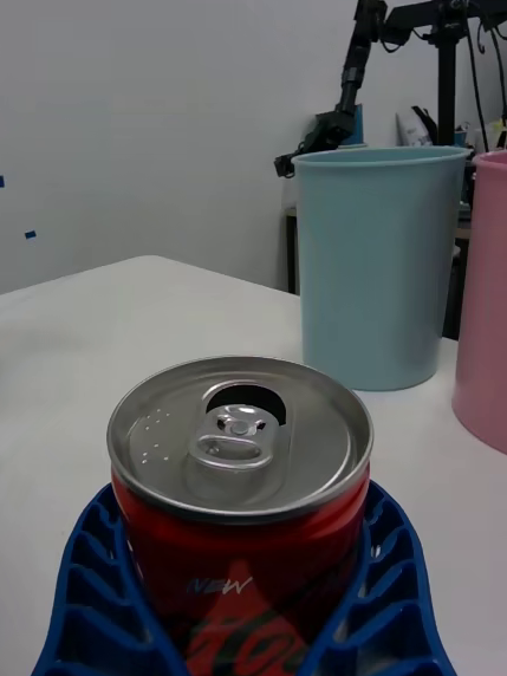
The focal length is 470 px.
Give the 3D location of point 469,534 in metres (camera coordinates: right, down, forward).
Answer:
(0.143, 0.130, 0.311)

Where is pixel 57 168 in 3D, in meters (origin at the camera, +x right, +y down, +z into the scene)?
(-0.574, -0.497, 1.322)

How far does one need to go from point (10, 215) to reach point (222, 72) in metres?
0.90

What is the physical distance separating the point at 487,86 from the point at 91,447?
348.8cm

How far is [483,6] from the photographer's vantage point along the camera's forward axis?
0.80m

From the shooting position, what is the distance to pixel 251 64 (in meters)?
1.68

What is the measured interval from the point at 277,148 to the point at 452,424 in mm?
1696

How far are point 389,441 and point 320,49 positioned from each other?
1.98 metres

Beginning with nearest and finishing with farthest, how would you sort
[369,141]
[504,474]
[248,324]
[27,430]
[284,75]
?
[504,474] → [27,430] → [248,324] → [284,75] → [369,141]

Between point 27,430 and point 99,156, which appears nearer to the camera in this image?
point 27,430

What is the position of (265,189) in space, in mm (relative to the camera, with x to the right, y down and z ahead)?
(49, -613, 1904)

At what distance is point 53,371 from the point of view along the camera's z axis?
21.52 inches

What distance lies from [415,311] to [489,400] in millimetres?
104

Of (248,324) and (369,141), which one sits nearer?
(248,324)

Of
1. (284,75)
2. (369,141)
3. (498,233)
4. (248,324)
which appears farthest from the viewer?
(369,141)

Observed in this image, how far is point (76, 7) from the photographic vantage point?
4.052 feet

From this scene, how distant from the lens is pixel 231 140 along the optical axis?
1.72 meters

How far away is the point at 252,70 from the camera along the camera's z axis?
5.546 ft

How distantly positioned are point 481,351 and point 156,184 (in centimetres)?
139.9

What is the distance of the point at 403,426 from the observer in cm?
42.0

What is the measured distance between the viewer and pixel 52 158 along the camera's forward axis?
1.31 meters

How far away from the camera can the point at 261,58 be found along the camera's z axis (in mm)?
1704

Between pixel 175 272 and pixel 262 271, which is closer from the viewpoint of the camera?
pixel 175 272
